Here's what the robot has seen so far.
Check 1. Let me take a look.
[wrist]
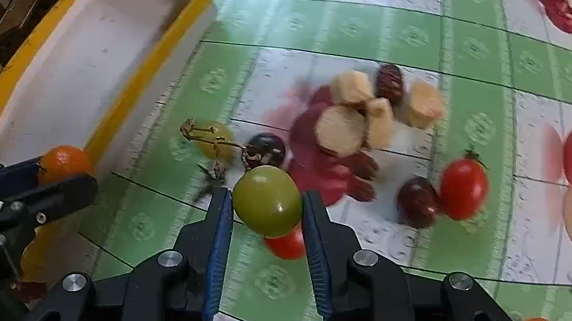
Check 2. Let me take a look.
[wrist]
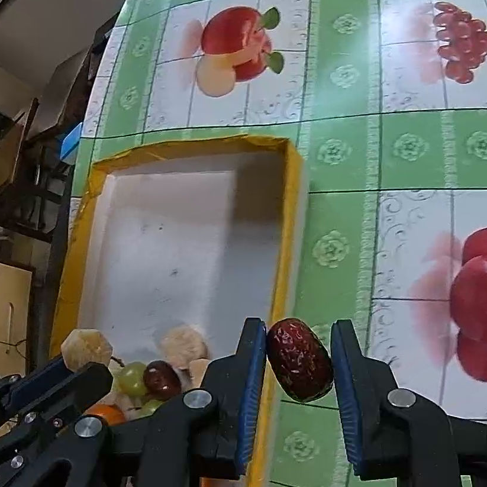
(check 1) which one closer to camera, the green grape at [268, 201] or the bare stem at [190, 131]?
green grape
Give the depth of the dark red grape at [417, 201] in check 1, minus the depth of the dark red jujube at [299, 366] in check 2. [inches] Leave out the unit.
1.8
